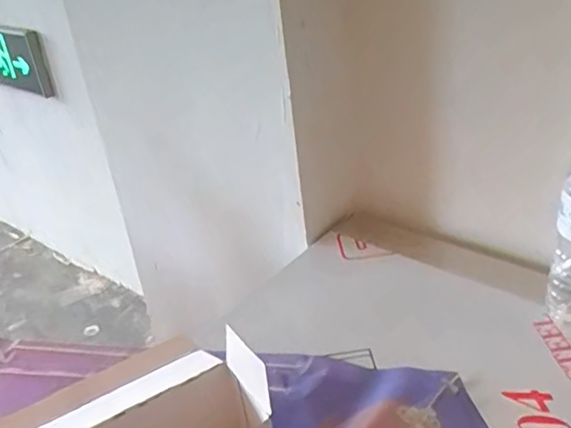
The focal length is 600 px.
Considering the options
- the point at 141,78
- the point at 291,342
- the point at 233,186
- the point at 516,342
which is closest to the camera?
the point at 516,342

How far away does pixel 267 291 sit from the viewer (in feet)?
2.466

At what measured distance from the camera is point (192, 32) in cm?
105.5

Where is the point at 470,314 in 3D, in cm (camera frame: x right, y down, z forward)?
(20.7, 11.2, 65.9)

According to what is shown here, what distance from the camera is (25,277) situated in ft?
5.093

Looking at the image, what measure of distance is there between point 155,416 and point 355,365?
0.721 feet

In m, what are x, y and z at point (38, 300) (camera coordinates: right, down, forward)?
(-0.625, 0.220, 1.523)

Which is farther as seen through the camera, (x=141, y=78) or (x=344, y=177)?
(x=141, y=78)

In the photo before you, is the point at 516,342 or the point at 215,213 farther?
the point at 215,213

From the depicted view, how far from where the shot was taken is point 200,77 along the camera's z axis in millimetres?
1149

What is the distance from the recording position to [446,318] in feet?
2.161

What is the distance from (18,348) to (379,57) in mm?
577

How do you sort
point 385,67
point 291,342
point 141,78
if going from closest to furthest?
point 291,342 < point 385,67 < point 141,78

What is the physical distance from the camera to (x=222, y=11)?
106.7cm

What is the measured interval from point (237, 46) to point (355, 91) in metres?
0.485

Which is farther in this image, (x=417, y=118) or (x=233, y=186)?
(x=233, y=186)

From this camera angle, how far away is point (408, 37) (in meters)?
0.776

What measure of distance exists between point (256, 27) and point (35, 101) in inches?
20.04

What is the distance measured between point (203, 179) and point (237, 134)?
13.6cm

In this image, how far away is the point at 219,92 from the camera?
1212 millimetres

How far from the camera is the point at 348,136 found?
0.820 meters

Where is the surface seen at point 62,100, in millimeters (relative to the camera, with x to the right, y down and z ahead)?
(-453, -230, 1220)

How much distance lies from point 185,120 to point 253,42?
0.687 feet
